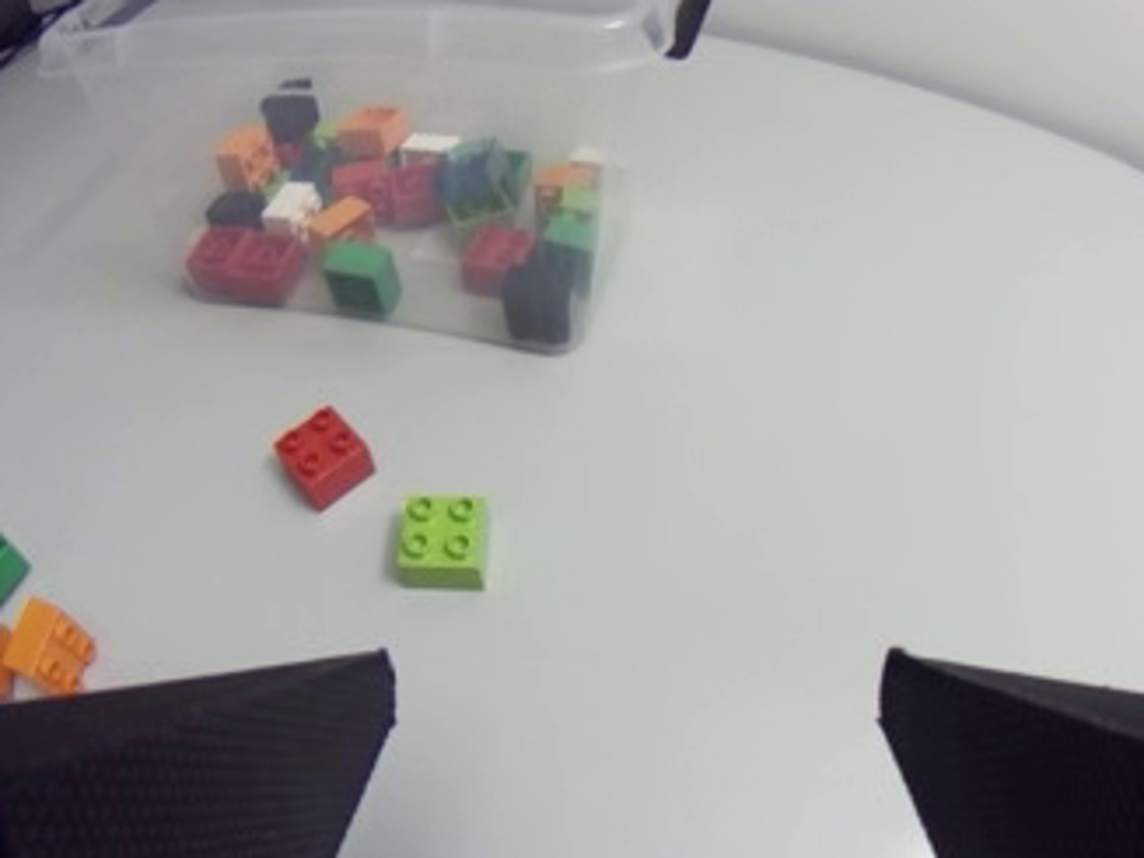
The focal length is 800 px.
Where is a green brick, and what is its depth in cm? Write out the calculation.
Position in the image: (449, 520)
Endpoints: (439, 584), (445, 497)
Apparent size = √((445 − 439)² + (584 − 497)²) = 87 px
Actual size ≈ 3.4 cm
Depth = focal length × actual size ÷ apparent size = 800 × 3.4 ÷ 87 = 31.3 cm
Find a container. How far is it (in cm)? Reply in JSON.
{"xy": [365, 68], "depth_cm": 24.4}
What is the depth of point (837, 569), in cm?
31.8
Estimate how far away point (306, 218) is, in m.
0.323
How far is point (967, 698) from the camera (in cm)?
8.1
